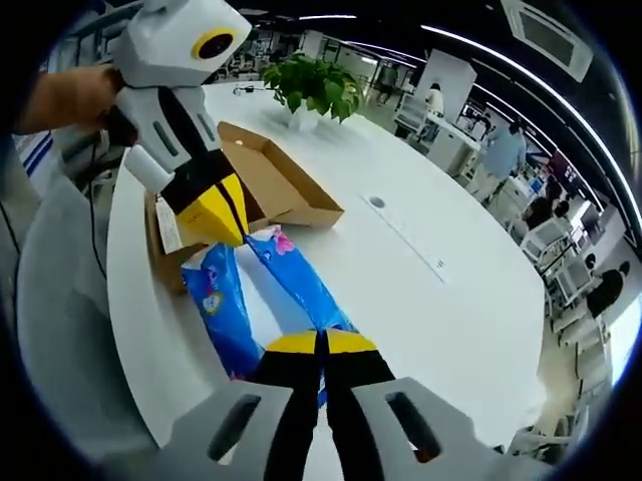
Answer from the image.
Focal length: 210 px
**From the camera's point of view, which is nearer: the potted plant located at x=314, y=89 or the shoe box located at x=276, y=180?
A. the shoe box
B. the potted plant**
A

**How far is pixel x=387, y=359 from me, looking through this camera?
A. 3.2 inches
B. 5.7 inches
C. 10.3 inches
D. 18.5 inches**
C

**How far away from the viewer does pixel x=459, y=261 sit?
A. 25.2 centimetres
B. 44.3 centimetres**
B

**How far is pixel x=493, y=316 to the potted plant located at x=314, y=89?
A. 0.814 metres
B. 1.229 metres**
A

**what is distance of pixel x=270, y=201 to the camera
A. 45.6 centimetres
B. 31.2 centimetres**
B

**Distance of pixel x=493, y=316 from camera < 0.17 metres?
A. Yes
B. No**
B

